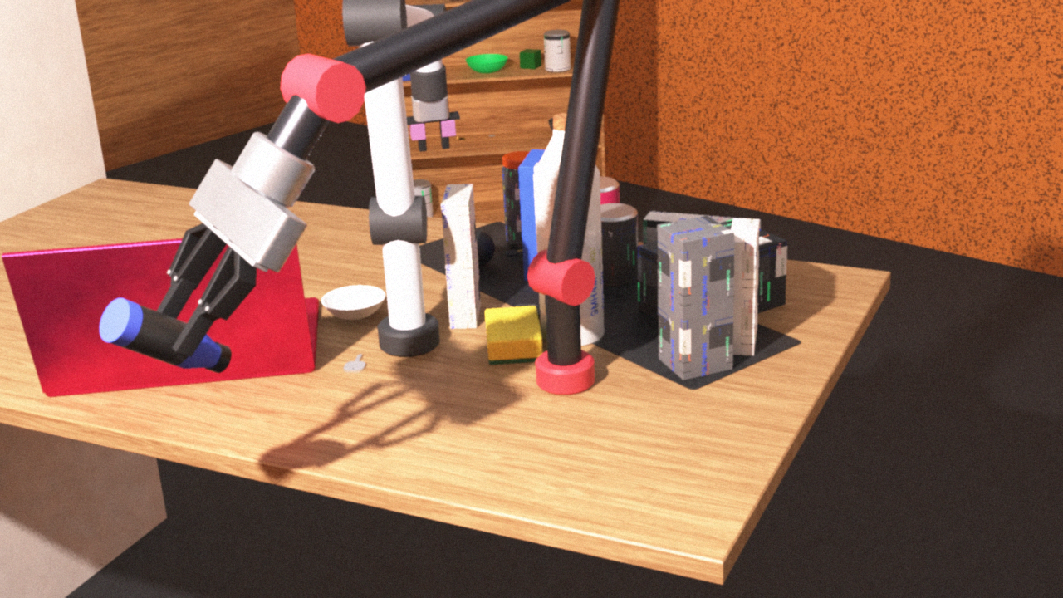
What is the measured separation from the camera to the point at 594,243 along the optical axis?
1793 mm

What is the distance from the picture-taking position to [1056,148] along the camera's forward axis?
387.4 centimetres

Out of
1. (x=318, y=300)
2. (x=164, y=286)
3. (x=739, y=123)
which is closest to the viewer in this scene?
(x=164, y=286)

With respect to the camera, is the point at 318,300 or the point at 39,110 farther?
the point at 39,110

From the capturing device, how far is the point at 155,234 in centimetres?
233.7

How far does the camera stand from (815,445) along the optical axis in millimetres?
3141

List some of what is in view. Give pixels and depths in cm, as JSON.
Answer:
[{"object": "bottle", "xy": [158, 336], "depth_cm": 129.7}, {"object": "key", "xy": [355, 365], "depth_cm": 180.6}]

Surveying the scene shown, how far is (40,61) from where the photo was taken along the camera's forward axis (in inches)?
97.47

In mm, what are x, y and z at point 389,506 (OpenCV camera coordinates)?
(-160, 235, 1522)

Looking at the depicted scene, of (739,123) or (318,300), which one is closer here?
(318,300)

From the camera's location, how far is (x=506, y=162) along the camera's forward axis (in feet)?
7.048

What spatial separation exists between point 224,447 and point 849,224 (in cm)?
316.5

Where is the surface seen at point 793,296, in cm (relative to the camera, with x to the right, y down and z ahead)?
(38.2, -0.3, 196.0)

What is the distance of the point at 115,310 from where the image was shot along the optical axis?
4.226 ft

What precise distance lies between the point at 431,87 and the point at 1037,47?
2.319 metres

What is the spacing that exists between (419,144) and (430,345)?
0.525 m

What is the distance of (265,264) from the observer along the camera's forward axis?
50.08 inches

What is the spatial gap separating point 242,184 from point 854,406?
2296 millimetres
